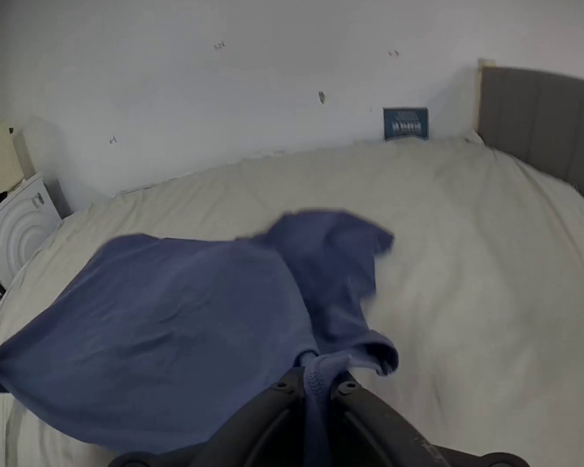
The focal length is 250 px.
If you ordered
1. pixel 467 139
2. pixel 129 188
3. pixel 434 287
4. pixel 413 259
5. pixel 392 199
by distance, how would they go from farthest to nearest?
pixel 129 188 > pixel 467 139 > pixel 392 199 > pixel 413 259 > pixel 434 287

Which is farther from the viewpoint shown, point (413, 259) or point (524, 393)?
point (413, 259)

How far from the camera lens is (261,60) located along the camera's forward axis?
2.519 ft

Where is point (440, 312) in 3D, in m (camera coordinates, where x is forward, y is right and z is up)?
(0.216, 0.154, -0.079)

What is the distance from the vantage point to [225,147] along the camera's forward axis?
96.9 cm

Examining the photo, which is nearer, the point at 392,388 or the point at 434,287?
the point at 392,388

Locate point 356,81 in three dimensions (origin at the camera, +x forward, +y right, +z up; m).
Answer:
(0.777, 0.210, 0.558)

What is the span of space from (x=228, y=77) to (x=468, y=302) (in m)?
0.991

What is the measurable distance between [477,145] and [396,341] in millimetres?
775

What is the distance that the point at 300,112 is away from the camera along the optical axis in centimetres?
86.6

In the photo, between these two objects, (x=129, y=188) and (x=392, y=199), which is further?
(x=129, y=188)

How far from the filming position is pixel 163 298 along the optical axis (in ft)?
0.984

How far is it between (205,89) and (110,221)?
1.913 ft

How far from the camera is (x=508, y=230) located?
278 mm

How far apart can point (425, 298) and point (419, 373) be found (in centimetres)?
8.8

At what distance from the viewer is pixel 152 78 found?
0.809 m

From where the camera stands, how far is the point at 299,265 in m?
0.282

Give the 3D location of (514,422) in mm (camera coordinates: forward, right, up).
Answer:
(103, 182, -154)

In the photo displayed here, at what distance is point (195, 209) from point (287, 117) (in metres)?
0.533

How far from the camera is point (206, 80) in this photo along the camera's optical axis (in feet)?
2.681

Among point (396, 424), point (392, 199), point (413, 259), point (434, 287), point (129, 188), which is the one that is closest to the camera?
point (396, 424)

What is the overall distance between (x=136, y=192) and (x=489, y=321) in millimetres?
1149

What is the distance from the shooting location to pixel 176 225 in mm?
516
